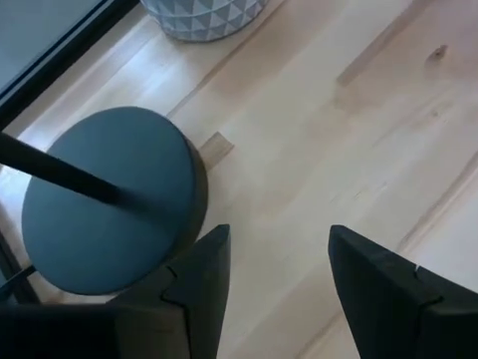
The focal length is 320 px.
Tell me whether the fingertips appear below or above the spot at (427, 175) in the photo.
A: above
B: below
B
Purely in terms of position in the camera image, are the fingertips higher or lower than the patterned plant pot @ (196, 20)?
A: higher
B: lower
B
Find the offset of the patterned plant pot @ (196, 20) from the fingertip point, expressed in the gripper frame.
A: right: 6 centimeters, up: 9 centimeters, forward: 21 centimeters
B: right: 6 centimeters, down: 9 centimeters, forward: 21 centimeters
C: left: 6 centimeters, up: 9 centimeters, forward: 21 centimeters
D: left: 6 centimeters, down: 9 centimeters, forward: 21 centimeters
C
